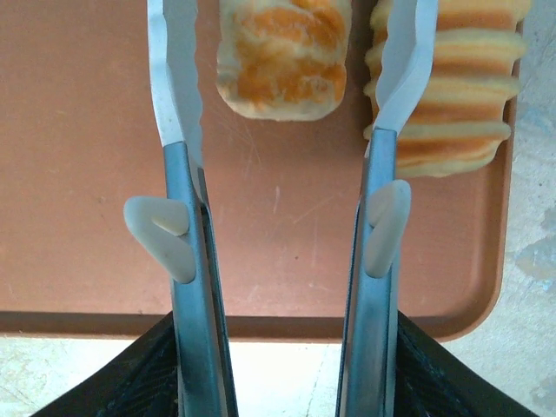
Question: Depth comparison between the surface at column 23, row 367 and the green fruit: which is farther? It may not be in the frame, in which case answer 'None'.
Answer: None

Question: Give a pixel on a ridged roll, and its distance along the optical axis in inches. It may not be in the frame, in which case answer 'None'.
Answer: column 452, row 95, 5.6 inches

